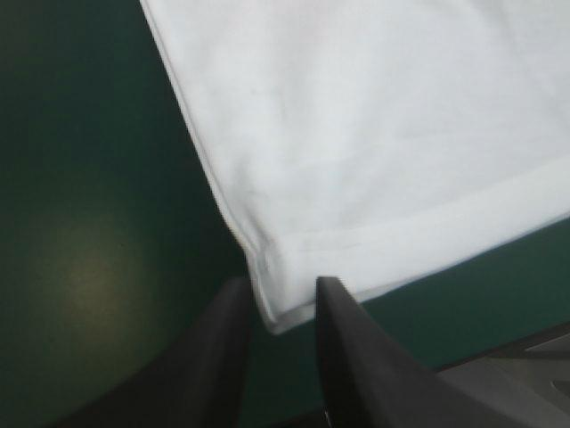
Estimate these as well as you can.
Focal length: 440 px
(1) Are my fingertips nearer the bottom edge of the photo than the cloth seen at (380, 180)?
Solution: Yes.
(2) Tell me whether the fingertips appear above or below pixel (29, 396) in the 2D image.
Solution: The fingertips appear above pixel (29, 396) in the 2D image.
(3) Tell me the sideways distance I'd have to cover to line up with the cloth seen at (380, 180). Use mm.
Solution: About 39 millimeters to the right, I think.
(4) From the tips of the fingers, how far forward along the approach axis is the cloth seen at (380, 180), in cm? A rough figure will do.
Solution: About 7 centimeters, forward only.
